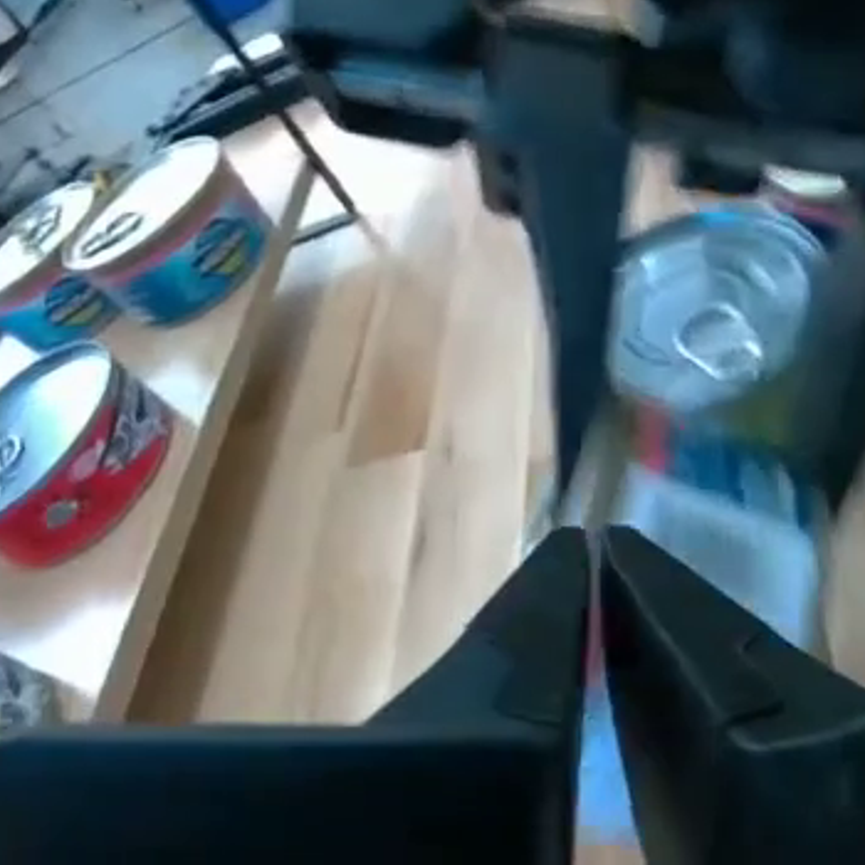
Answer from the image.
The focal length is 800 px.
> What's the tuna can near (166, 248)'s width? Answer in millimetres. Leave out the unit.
76
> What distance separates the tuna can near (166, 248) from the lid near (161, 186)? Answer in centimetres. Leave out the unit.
4.1
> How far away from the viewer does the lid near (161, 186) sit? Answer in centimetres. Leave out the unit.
35.6
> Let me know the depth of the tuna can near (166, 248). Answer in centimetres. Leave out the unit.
33.5
